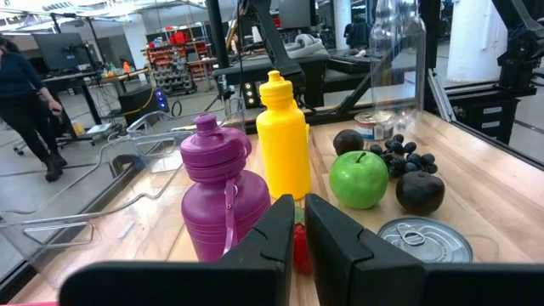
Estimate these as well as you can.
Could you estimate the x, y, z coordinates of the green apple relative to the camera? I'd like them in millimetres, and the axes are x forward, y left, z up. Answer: (359, -112, -26)
